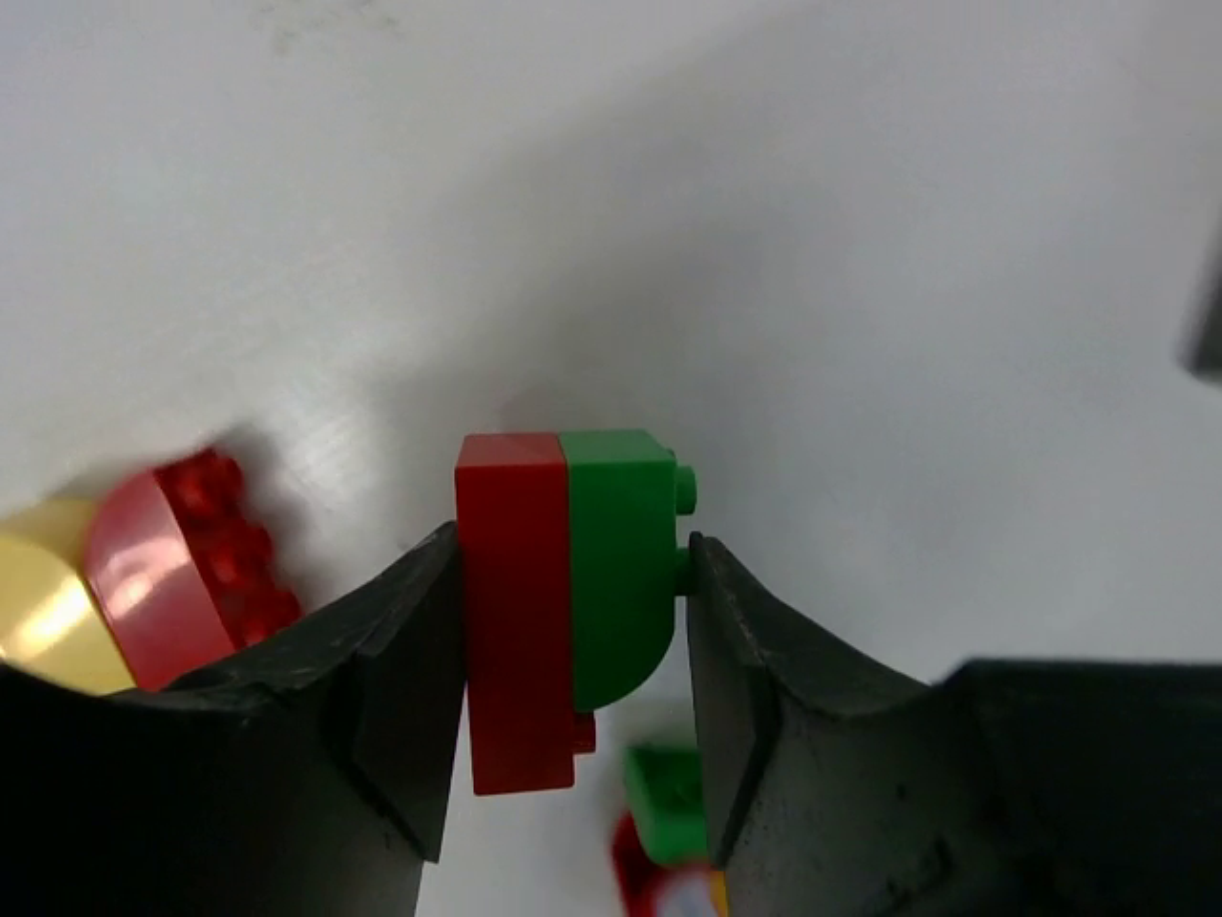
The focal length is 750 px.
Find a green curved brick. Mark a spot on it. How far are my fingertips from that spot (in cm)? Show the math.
Where the fingertips would meet: pixel (580, 549), depth ≈ 14.9 cm
Green curved brick: pixel (631, 488), depth ≈ 13.2 cm
Forward = object depth - fingertip depth = 13.2 - 14.9 = -1.7 cm
Right of the fingertips ≈ 1.0 cm
Down from the fingertips ≈ -1.3 cm
Total distance = √(forward² + right² + down²) = √((-1.7)² + 1.0² + (-1.3)²) = 2.4 cm
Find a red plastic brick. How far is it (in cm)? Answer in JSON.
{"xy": [188, 593], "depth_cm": 13.8}
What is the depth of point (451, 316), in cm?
16.8
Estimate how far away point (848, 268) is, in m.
0.181
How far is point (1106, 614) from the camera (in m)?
0.208
